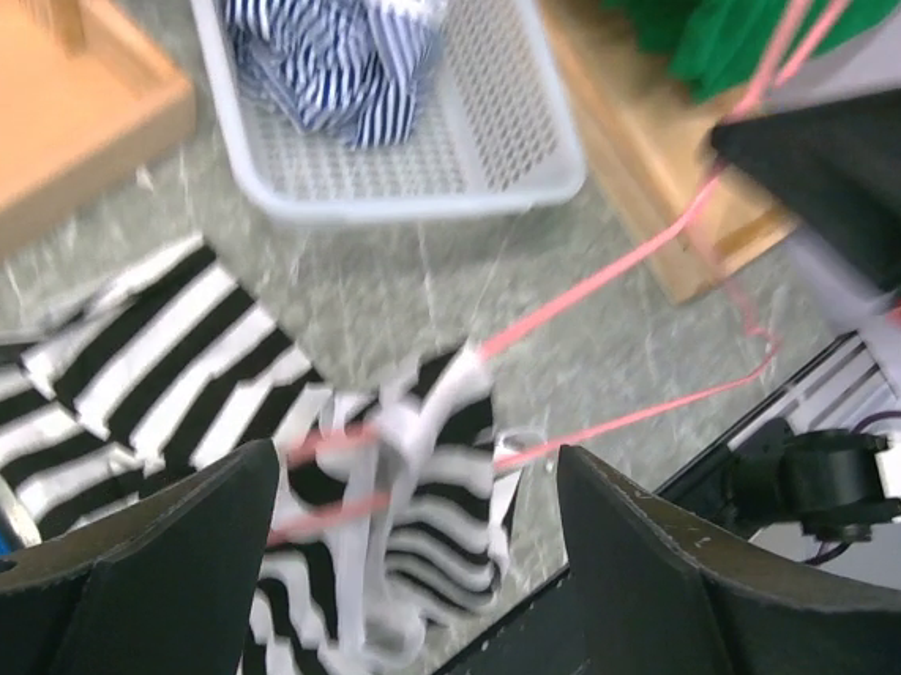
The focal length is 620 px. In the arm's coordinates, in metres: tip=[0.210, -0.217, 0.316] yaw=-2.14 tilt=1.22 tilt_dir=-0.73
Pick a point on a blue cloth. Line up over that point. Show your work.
Blue cloth: pixel (343, 67)
Going straight down, the gripper lands at: (252, 532)
Offset right in the image: about 0.022 m
Offset up in the image: about 0.337 m
Image right, in the arm's axes = (cos(yaw), sin(yaw)) = (cos(-2.14), sin(-2.14)) = (-0.539, -0.842)
Image up, in the arm's axes = (-sin(yaw), cos(yaw)) = (0.842, -0.539)
Move = offset right * image right + offset up * image up = 0.022 * (-0.539, -0.842) + 0.337 * (0.842, -0.539) = (0.272, -0.200) m
New position = tip + move = (0.210, -0.217) + (0.272, -0.200) = (0.482, -0.417) m
Distance to move = sqrt(0.272^2 + (-0.200)^2) = 0.338 m
Lined up to begin with (within 0.02 m)? 0.338 >= 0.02, so no
